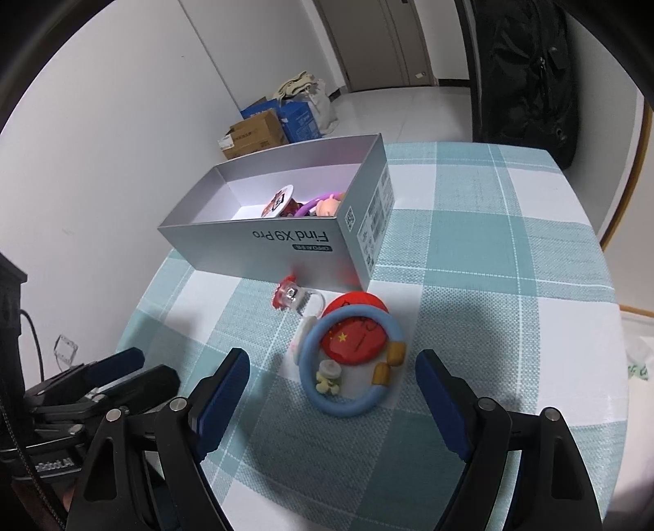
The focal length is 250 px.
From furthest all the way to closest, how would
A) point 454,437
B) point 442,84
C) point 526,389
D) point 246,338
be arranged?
point 442,84
point 246,338
point 526,389
point 454,437

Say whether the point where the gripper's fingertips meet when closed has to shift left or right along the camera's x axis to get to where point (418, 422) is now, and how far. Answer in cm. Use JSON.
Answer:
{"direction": "right", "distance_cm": 3.9}

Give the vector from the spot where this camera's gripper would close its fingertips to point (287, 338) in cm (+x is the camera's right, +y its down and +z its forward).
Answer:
(-2.9, -0.3, 2.2)

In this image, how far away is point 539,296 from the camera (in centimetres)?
11.1

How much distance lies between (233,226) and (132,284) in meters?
0.948

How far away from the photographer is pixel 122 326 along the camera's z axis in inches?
28.27

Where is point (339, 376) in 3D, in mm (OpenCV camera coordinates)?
(3, 49, 127)

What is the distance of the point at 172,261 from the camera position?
10.01 inches

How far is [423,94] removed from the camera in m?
1.470

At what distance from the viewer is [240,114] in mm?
1054

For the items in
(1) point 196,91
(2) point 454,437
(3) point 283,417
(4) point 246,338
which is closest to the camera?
(2) point 454,437

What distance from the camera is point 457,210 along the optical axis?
16.9 centimetres

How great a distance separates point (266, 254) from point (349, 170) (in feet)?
0.316

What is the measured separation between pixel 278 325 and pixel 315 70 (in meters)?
2.283

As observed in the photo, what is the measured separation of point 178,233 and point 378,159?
0.531ft

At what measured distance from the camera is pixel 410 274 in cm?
15.2

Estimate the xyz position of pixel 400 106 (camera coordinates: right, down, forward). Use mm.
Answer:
(470, -1235, 1394)

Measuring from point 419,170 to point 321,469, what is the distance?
246 mm

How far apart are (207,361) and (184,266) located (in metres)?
0.128

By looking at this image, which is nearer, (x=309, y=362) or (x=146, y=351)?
(x=309, y=362)

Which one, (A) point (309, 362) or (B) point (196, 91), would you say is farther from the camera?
(B) point (196, 91)

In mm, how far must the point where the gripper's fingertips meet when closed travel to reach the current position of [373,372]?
23

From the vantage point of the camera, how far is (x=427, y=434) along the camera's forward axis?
9.6 centimetres

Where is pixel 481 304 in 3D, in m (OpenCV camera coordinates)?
(0.083, 0.012, 0.124)

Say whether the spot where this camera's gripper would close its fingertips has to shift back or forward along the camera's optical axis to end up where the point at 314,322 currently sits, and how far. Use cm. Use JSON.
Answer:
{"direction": "forward", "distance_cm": 2.2}

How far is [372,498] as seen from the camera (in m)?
0.084
